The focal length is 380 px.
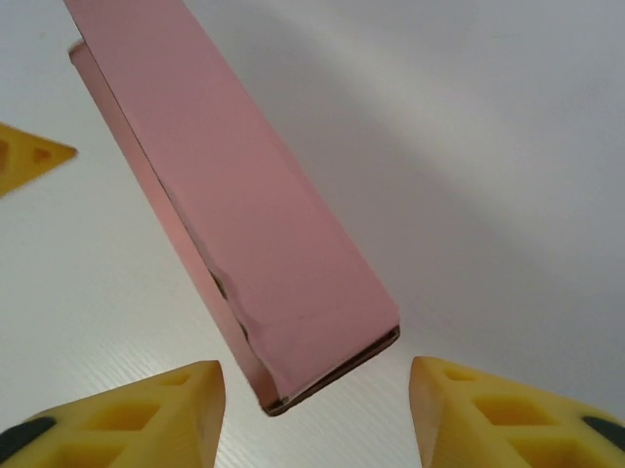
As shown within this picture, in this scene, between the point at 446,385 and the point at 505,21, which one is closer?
the point at 446,385

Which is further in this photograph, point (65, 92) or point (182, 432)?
point (65, 92)

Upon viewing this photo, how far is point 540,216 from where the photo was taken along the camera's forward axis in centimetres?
19.6

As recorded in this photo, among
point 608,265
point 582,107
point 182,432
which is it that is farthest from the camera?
point 582,107

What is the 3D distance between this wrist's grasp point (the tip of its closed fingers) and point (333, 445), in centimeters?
11.3

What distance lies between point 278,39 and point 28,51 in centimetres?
19.4

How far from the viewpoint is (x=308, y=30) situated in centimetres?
24.9

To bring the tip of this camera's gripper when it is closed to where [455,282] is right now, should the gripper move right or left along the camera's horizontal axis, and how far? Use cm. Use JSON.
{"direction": "right", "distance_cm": 7.1}

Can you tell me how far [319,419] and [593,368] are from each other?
13.1cm

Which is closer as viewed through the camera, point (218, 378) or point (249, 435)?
point (218, 378)

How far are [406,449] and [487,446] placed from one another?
0.142m

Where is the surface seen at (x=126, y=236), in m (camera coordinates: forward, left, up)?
(0.231, 0.114, -0.002)

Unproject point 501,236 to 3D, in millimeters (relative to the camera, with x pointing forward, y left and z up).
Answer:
(197, -97, -1)

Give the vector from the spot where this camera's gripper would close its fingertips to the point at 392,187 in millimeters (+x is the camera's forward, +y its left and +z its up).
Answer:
(119, -42, 61)

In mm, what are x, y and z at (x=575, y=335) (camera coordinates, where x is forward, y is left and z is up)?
(180, -124, -49)

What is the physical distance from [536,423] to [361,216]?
151 millimetres

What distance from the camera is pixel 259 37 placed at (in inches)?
9.98

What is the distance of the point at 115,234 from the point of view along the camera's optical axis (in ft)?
0.763

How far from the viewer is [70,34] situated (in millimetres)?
282

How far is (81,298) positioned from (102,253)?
29 millimetres

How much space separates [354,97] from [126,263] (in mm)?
169

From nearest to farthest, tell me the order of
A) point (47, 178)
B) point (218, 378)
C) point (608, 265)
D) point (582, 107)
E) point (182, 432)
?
1. point (182, 432)
2. point (218, 378)
3. point (608, 265)
4. point (582, 107)
5. point (47, 178)

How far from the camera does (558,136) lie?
20.5cm

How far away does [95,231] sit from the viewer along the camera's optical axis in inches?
9.26

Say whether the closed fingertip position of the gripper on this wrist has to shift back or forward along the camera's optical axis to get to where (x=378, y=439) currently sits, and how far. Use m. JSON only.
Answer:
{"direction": "forward", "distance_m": 0.088}

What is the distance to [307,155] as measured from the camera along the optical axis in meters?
0.226

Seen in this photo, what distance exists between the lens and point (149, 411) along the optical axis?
7.1 cm
